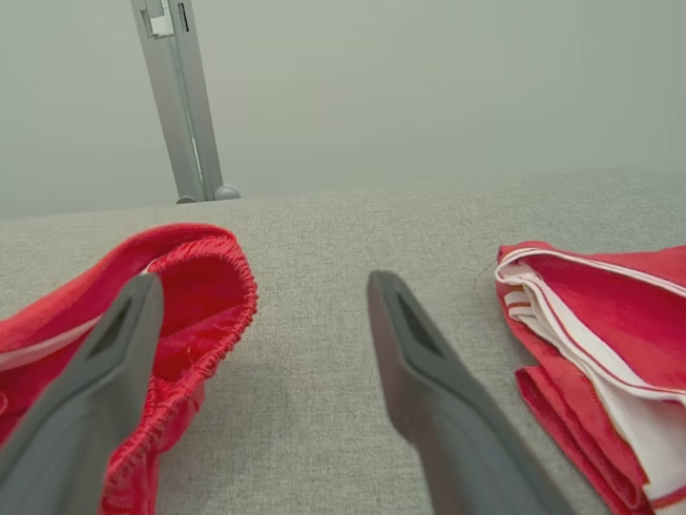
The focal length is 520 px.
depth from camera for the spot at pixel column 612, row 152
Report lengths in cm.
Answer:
78.7cm.
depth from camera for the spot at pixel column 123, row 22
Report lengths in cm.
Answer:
61.9cm.
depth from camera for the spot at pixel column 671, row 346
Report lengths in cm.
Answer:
25.1cm.
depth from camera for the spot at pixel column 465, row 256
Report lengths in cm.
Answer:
35.0cm.
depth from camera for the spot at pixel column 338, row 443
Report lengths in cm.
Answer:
22.9cm.
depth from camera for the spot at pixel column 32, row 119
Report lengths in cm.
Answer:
67.1cm.
